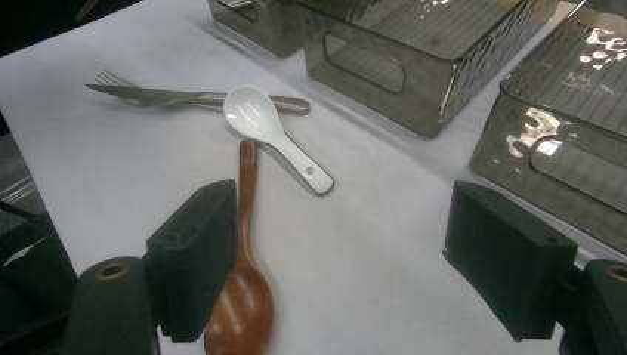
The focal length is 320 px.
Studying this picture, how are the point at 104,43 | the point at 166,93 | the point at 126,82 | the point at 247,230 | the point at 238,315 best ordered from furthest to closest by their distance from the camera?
1. the point at 104,43
2. the point at 126,82
3. the point at 166,93
4. the point at 247,230
5. the point at 238,315

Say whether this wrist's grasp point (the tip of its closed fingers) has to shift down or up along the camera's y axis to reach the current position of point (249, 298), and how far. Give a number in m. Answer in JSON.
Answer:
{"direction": "down", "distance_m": 0.062}

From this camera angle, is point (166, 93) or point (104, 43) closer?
point (166, 93)

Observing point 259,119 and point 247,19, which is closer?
point 259,119

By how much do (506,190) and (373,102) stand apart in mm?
127

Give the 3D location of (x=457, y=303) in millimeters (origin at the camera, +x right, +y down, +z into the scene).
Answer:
(88, 76, 194)

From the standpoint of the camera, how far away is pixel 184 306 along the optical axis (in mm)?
68

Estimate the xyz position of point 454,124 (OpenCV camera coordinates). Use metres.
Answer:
(0.123, -0.047, 0.277)

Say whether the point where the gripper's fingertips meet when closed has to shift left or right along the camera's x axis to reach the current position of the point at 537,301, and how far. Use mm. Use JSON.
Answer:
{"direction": "right", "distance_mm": 39}

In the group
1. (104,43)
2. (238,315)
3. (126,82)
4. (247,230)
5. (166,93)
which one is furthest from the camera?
(104,43)

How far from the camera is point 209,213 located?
0.256ft

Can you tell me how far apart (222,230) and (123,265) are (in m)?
0.025

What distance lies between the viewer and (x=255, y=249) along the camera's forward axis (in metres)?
0.228

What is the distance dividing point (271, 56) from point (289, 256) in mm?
241

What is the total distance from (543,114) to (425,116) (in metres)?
0.087

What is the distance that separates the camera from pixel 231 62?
1.195ft

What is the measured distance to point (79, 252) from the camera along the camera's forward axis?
0.240 m

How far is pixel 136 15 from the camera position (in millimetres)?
454

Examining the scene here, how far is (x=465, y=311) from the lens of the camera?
0.626 ft

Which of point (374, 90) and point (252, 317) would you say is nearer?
point (252, 317)

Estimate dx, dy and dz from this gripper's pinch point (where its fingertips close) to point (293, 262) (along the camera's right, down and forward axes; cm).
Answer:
(-2.2, 4.9, 10.7)

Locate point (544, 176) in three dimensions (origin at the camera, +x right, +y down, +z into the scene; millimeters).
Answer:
(148, -1, 203)

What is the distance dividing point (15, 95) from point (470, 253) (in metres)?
0.489

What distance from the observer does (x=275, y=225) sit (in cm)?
23.7

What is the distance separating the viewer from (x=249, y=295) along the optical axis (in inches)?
7.50

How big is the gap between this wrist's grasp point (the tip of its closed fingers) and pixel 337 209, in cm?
13.0
